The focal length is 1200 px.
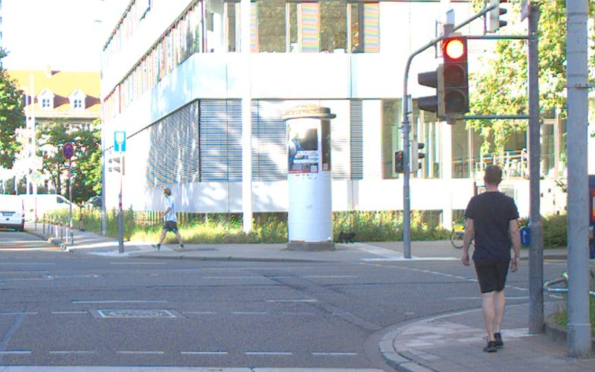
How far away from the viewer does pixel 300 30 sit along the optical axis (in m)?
48.1

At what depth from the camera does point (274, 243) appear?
130ft

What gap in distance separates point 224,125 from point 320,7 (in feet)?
20.6

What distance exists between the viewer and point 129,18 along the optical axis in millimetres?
73786

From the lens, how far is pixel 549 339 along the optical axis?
1301 centimetres

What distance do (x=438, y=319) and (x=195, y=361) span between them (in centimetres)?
525

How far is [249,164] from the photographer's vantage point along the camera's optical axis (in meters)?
43.4

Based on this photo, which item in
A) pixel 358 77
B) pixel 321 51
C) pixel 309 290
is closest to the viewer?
pixel 309 290

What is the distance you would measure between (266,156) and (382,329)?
107ft

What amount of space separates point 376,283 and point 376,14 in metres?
28.0

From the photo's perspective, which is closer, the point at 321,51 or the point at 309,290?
the point at 309,290

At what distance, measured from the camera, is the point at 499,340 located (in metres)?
12.6

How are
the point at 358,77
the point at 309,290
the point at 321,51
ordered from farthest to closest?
the point at 321,51 > the point at 358,77 > the point at 309,290

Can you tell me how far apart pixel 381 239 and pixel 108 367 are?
29.5m

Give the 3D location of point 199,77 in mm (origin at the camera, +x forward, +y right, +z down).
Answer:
(46916, -3842, -4041)

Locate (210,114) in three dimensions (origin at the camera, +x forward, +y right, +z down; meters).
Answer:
(47.12, -3.43, -2.70)

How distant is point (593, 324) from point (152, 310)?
6618mm

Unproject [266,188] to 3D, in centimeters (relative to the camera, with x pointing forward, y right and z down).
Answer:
(4747, -123, 9)

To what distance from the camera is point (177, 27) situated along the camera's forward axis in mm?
53351

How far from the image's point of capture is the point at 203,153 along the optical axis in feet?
154

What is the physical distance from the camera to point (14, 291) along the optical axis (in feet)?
67.1
